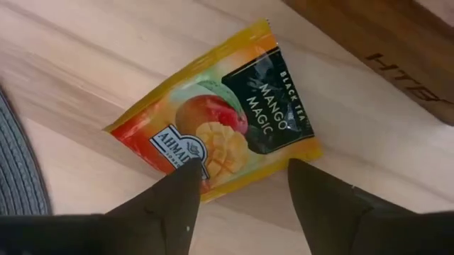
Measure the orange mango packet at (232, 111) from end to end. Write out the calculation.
Physical size ≈ 7.0 cm
Opposite edges: (135, 152), (294, 86)
Apparent size = sqrt((294 - 135)^2 + (152 - 86)^2) = 172 px
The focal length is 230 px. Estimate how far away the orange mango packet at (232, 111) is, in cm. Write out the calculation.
Depth = focal length * physical size / apparent size = 230 * 7.0 / 172 = 9.4 cm
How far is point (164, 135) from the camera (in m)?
0.095
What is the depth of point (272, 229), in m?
0.116
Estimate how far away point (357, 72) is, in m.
0.101
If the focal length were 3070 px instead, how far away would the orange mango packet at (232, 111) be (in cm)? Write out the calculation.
Depth = focal length * physical size / apparent size = 3070 * 7.0 / 172 = 124.9 cm
